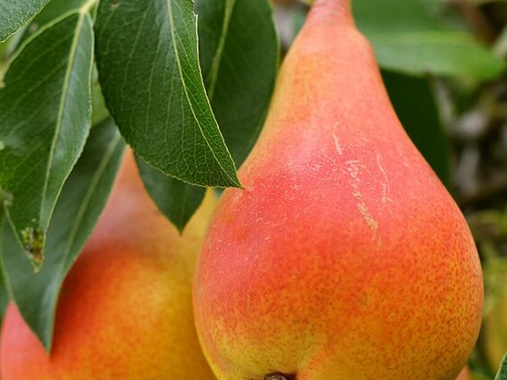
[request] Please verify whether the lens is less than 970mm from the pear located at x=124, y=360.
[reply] Yes
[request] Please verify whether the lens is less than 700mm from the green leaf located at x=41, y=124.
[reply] Yes
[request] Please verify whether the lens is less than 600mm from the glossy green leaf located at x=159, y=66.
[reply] Yes
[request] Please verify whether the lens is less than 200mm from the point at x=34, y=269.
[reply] No
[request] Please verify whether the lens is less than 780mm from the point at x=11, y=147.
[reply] Yes
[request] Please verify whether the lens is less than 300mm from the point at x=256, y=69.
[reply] No
